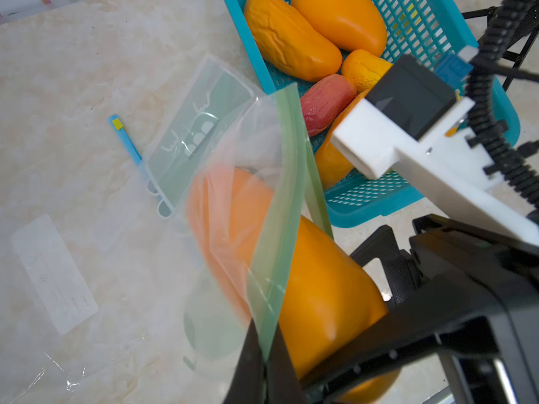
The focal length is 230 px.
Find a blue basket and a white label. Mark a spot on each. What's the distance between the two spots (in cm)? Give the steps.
Blue basket: pixel (429, 30), depth ≈ 29.6 cm
White label: pixel (66, 296), depth ≈ 28.7 cm
Gap in the image plane ≈ 55.8 cm
Depth gap = 29.6 - 28.7 = 0.9 cm
Distance = √(gap in the image plane² + depth gap²) = √(55.8² + 0.9²) = 55.8 cm
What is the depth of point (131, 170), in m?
0.316
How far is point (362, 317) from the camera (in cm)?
9.6
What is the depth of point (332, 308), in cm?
9.2
